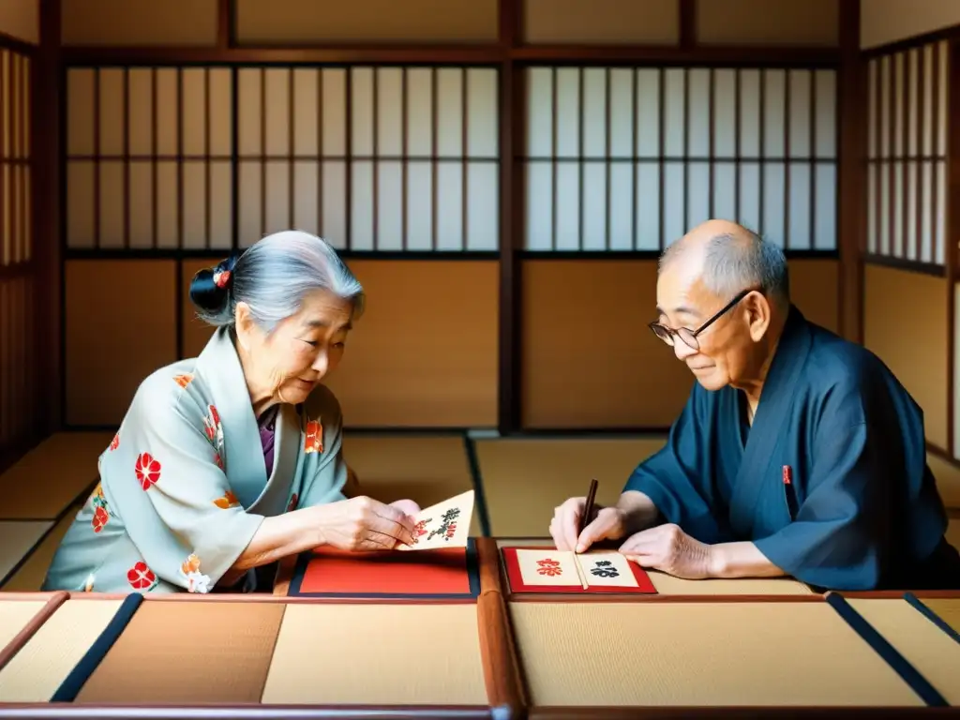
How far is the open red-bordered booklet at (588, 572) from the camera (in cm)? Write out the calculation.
Opposite edges: (505, 571), (645, 571)
True span ≈ 23.8 cm
Span in the image = 645 − 505 = 140 px
Focal length ≈ 1290 px
Depth = focal length × true span / span in the image = 1290 × 23.8 / 140 = 219.3 cm
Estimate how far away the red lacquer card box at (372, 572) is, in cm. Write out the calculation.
Opposite edges: (294, 568), (478, 568)
True span ≈ 31.0 cm
Span in the image = 478 − 294 = 184 px
Depth = focal length × true span / span in the image = 1290 × 31.0 / 184 = 217.3 cm
